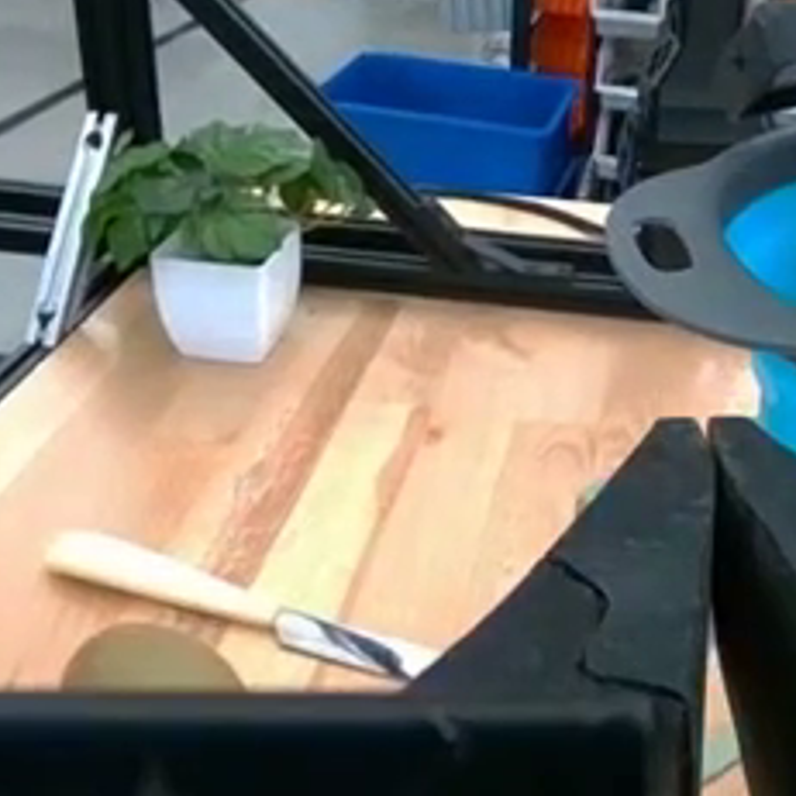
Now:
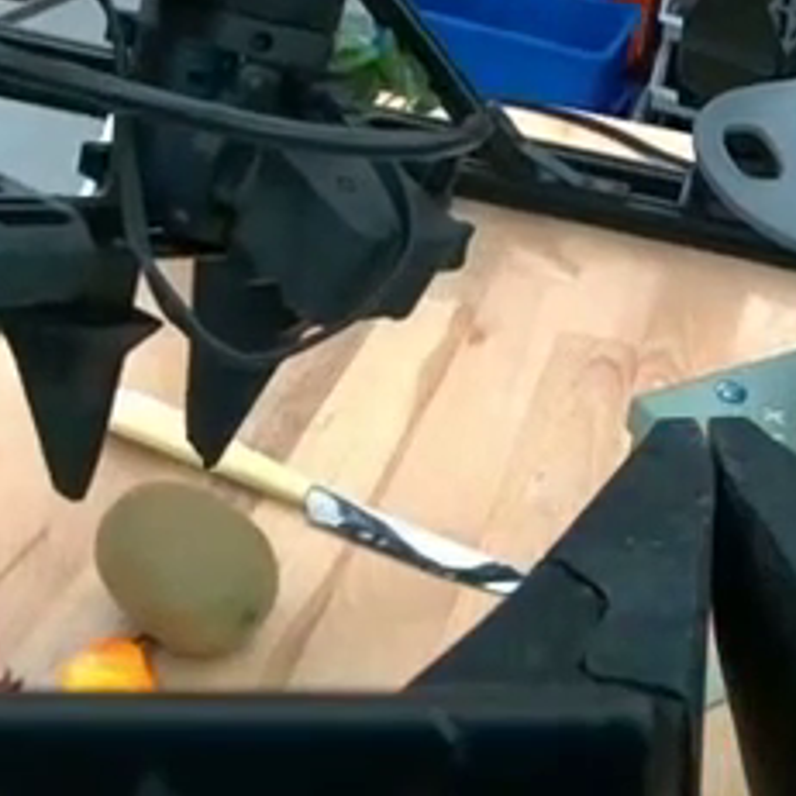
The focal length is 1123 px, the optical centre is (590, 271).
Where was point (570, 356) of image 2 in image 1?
[529, 445]
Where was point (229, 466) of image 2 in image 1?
[193, 598]
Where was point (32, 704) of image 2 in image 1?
on the gripper
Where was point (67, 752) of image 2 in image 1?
on the gripper
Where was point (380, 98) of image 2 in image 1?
[317, 207]
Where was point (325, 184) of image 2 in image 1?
moved
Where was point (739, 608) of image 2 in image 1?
on the gripper
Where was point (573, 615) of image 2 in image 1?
on the gripper
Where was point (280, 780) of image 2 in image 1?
on the gripper
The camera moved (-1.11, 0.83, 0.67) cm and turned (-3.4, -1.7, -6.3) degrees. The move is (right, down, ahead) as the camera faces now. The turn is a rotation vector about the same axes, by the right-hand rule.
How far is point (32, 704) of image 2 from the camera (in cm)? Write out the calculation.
In image 1: it moves with the camera, so can't triangulate
Estimated depth: about 3.5 cm
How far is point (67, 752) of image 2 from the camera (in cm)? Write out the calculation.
In image 1: it moves with the camera, so can't triangulate
Estimated depth: about 3.5 cm
